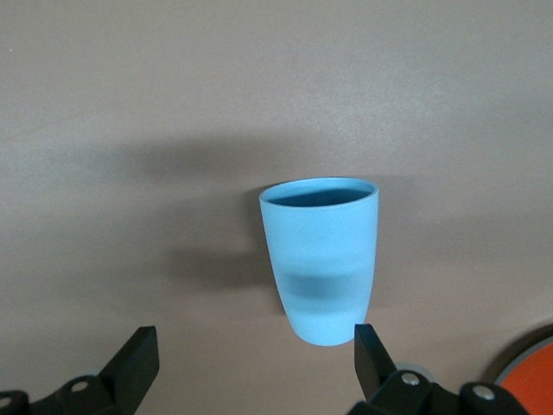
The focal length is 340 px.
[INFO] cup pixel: (322,259)
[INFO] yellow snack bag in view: No.
